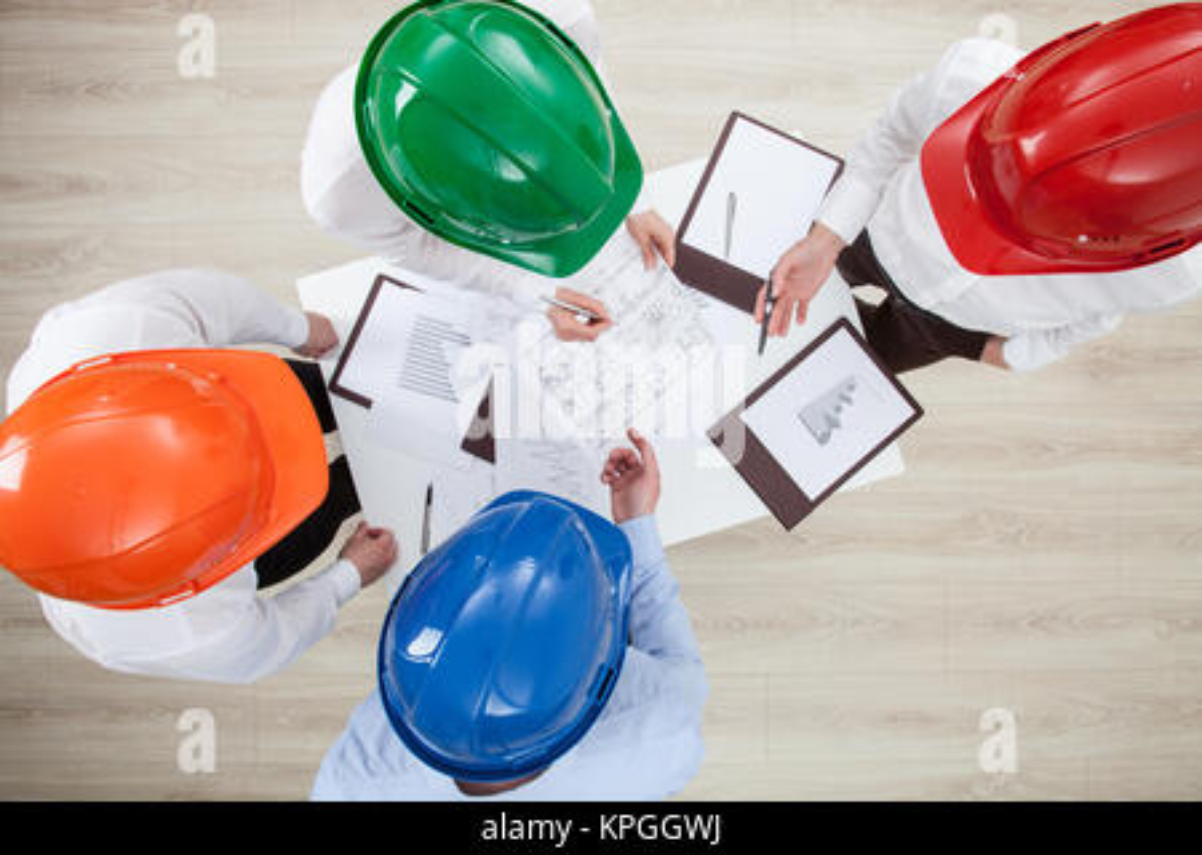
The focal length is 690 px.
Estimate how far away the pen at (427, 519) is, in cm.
133.1
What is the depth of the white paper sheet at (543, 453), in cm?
132.0
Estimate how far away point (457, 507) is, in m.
1.33
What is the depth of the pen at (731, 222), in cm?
134.0
